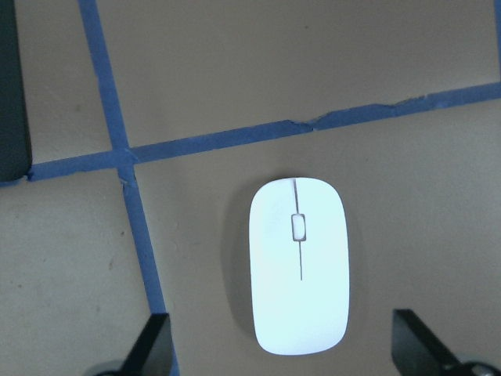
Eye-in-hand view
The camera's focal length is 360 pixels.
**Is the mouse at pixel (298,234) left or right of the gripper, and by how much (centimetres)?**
My estimate is 1.4 centimetres right.

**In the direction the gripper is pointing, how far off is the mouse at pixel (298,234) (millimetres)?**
About 48 millimetres.

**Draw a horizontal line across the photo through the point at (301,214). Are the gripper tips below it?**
Yes.

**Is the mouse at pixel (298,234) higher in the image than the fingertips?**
Yes.

